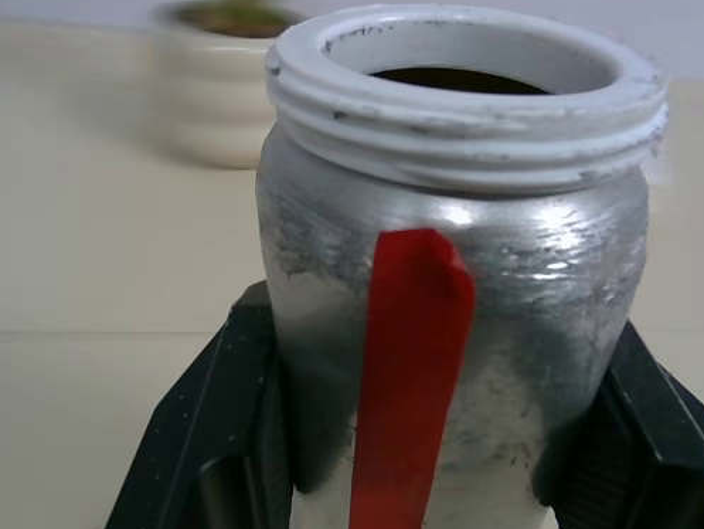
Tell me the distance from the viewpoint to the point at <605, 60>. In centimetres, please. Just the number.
6.4
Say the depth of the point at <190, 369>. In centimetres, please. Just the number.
6.8
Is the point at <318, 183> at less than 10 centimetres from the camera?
Yes.
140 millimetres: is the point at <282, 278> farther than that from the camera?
No.
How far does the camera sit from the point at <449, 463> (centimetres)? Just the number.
6.3
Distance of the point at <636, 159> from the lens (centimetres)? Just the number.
5.6
